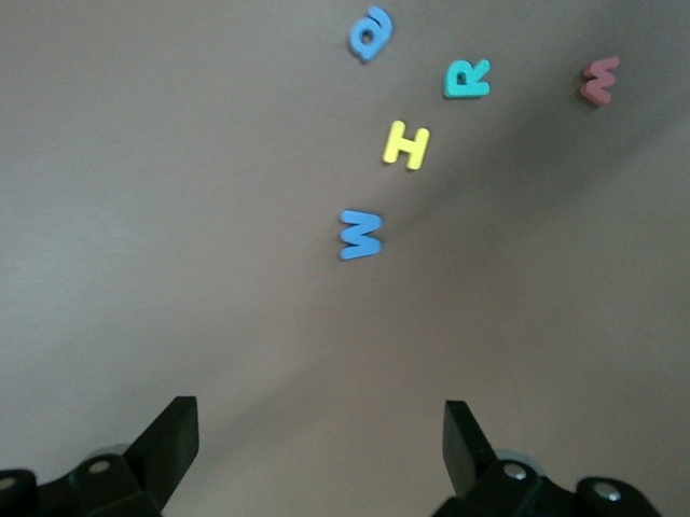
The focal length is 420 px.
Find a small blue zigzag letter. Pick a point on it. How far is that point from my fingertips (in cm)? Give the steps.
Where the fingertips would meet: pixel (322, 421), depth ≈ 16.4 cm
Small blue zigzag letter: pixel (364, 247), depth ≈ 33.3 cm
Ahead = object depth - fingertip depth = 33.3 - 16.4 = 16.9 cm
Right of the fingertips ≈ 2.3 cm
Down from the fingertips ≈ -7.5 cm
Total distance = √(ahead² + right² + down²) = √(16.9² + 2.3² + (-7.5)²) = 18.6 cm
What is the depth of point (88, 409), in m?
0.333
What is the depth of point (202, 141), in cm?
30.3
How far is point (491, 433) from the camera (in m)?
0.395
